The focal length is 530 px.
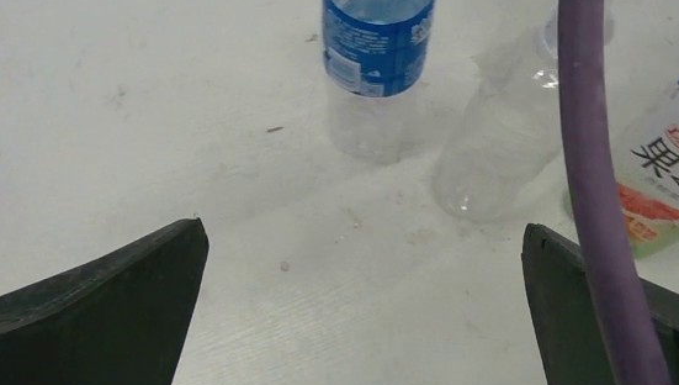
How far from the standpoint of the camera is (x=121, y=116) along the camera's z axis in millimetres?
421

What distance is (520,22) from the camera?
47.3 centimetres

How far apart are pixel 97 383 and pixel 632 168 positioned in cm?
31.9

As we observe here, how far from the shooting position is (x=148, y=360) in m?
0.121

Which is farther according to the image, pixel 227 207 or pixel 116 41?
pixel 116 41

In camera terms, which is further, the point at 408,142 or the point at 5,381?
the point at 408,142

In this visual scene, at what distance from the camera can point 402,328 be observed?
377 mm

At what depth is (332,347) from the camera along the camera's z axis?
37.1cm

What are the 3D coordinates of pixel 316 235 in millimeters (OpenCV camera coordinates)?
(-16, 31, 397)

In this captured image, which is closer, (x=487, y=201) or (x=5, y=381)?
(x=5, y=381)

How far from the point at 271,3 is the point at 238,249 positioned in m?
0.219

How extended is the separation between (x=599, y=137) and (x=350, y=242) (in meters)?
0.324

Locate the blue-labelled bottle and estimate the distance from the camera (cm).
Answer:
[378, 30], 26.9 cm

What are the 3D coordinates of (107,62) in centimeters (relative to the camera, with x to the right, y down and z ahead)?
(-18.5, -10.4, 43.6)

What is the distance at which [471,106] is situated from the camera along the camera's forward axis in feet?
1.070

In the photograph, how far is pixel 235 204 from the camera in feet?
1.319

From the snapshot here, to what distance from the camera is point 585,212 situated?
0.078 metres

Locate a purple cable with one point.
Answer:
(589,115)

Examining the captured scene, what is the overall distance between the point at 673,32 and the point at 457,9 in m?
0.212
